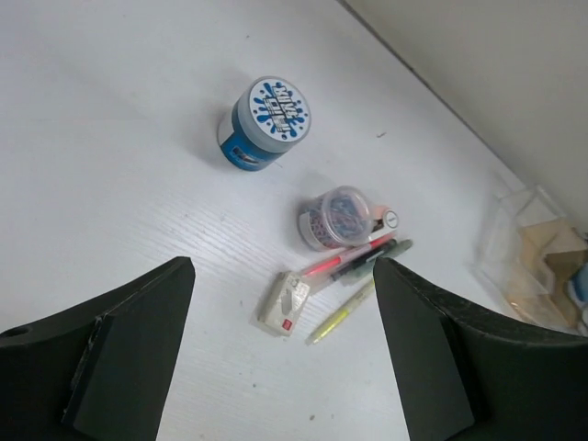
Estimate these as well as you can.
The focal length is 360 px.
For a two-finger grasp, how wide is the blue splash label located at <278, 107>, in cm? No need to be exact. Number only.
6
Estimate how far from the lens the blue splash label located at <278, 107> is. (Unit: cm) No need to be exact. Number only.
31
